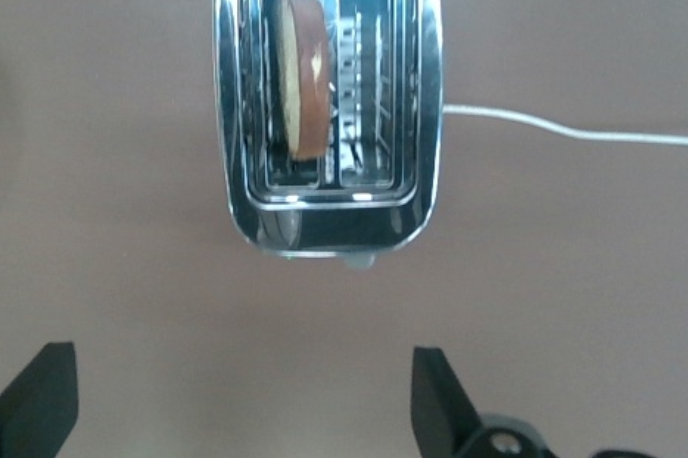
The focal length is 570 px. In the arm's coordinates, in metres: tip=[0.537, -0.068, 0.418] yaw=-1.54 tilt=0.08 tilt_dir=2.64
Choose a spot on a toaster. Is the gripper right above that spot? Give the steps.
Toaster: pixel (321, 224)
Spot straight below the gripper: (283, 172)
Offset right in the picture ≈ 0.027 m
Offset up in the picture ≈ -0.038 m
Picture right, in the arm's axes = (cos(yaw), sin(yaw)) = (cos(-1.54), sin(-1.54)) = (0.031, -1.000)
Picture up, in the arm's axes = (-sin(yaw), cos(yaw)) = (1.000, 0.031)
Move = offset right × picture right + offset up × picture up = 0.027 × (0.031, -1.000) + (-0.038) × (1.000, 0.031) = (-0.037, -0.028) m
Goal = tip + move = (0.537, -0.068) + (-0.037, -0.028) = (0.500, -0.096) m
Distance to move = √((-0.037)² + (-0.028)²) = 0.046 m
Lined up (within 0.02 m)? 0.046 ≥ 0.02, so no
